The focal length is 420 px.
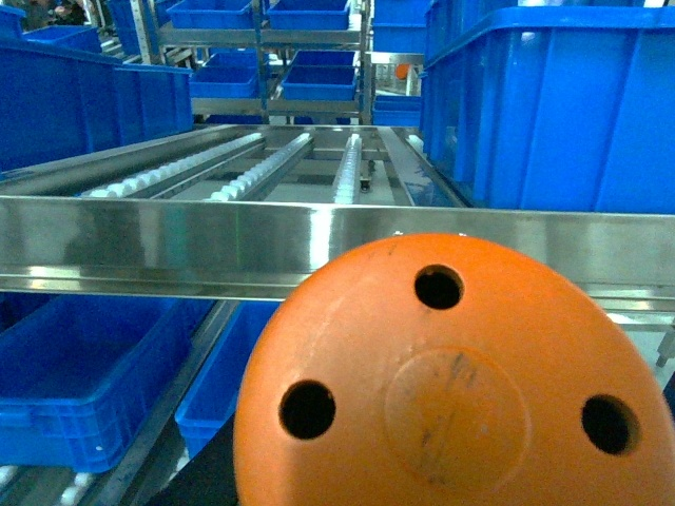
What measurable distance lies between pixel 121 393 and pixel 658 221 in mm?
840

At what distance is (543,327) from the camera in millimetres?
68

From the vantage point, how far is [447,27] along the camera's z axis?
844mm

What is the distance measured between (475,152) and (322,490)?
42.5 cm

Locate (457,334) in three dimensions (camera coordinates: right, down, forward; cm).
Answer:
(1.8, 1.2, 6.9)

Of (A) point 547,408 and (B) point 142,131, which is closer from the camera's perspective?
(A) point 547,408

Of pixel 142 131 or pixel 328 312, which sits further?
pixel 142 131

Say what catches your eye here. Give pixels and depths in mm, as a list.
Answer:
- orange cap [454,385]: 65 mm

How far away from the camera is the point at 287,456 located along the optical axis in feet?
0.210

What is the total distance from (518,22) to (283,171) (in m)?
0.527

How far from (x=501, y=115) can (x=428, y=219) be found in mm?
107

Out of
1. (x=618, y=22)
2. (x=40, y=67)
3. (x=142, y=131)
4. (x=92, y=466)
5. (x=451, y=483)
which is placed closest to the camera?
(x=451, y=483)

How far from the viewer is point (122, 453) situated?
78.3 centimetres

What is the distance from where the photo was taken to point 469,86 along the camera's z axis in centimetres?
44.3

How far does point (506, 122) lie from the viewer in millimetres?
359

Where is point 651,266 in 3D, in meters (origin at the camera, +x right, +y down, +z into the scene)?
(0.282, 0.003, 0.389)

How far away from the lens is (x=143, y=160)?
761mm

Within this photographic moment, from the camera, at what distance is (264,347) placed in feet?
0.243
